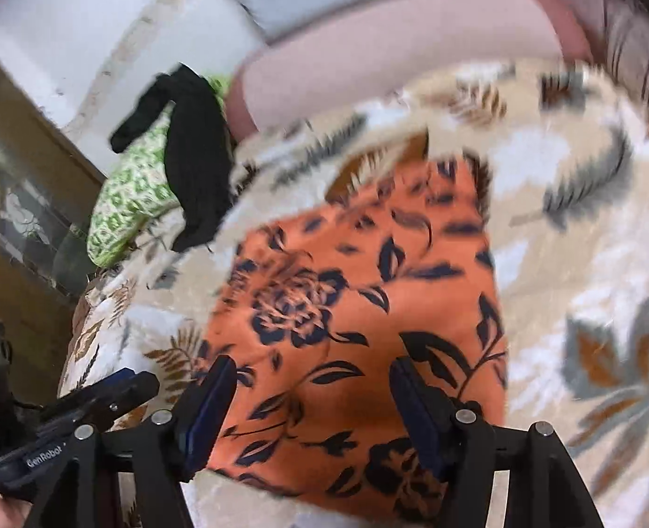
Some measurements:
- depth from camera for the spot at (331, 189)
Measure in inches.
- It's roughly 14.4 inches from the lens.
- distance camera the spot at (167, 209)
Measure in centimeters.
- Estimated at 54.6 centimeters.
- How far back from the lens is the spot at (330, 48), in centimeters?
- 42.5 centimeters.
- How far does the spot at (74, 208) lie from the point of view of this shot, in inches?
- I'd estimate 34.6 inches.
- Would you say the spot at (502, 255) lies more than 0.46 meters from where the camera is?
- No.
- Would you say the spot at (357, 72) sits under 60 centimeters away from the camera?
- Yes.
